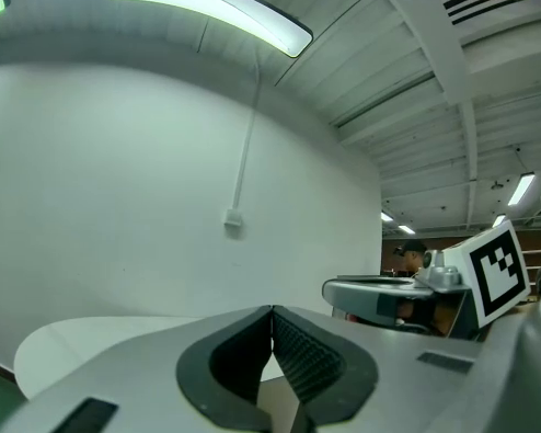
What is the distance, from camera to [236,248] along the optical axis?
930 mm

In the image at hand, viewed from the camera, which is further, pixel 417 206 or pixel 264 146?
pixel 417 206

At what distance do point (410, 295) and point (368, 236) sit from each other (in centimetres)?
190.6

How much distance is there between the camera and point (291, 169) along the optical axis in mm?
1221

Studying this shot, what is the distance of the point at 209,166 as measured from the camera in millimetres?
913

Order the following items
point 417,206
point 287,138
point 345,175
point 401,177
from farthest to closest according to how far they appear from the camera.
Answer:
1. point 417,206
2. point 401,177
3. point 345,175
4. point 287,138

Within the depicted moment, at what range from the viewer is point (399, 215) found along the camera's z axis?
3.913 metres

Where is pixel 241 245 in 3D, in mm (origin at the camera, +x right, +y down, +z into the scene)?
(-171, 167, 949)

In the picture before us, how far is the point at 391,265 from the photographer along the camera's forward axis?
4.742 meters

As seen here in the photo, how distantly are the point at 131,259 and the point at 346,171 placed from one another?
1872 millimetres

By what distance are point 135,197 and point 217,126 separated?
0.641 metres

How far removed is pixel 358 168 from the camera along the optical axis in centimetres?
176.3

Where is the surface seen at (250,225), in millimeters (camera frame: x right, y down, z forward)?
(-123, 53, 994)

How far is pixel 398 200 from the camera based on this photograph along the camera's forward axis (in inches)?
121.22

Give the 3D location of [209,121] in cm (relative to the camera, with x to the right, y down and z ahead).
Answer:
(-38.2, -60.6, 94.1)

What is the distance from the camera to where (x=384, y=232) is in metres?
4.969

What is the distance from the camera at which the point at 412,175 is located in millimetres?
2130

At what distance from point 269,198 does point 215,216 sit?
0.380 metres

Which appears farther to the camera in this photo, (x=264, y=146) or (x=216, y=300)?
(x=264, y=146)

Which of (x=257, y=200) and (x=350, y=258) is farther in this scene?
(x=350, y=258)

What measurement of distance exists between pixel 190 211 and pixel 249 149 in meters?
0.551

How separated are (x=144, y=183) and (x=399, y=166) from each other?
2.922 meters

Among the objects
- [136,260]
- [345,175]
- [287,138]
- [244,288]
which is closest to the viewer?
[136,260]
